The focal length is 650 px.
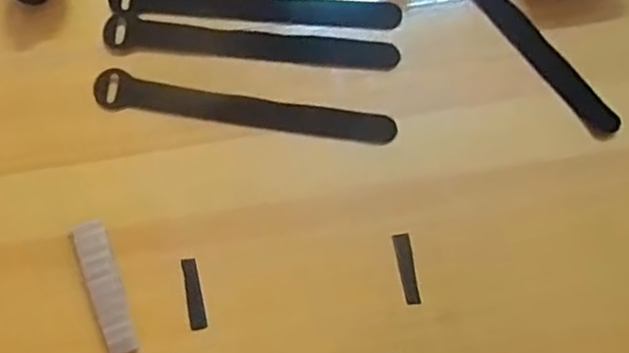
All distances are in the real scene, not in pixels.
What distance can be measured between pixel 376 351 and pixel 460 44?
0.22 meters

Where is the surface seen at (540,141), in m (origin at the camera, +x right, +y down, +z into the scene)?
(0.145, -0.021, 0.455)

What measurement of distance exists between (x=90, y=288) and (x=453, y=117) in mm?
260

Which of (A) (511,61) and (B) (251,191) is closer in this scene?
(B) (251,191)

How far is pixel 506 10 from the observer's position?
0.48 metres

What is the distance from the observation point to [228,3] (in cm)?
46.4

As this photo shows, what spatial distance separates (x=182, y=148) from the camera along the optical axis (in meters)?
0.42

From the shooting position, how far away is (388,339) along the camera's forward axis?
393 mm

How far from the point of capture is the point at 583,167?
0.45 meters

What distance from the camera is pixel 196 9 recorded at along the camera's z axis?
0.46 metres

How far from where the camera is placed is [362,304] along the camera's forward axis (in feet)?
1.31

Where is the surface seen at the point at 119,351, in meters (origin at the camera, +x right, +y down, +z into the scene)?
(-0.116, 0.104, 0.370)

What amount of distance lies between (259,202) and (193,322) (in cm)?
8.6

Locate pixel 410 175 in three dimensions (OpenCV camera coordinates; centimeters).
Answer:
(6.0, 0.1, 43.3)

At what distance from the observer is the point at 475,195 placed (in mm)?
439

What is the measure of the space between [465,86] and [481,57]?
0.079ft

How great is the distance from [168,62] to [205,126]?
0.05 m

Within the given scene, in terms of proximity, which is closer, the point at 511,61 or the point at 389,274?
the point at 389,274

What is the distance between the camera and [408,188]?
0.43 meters

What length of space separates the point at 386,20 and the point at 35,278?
0.29 meters
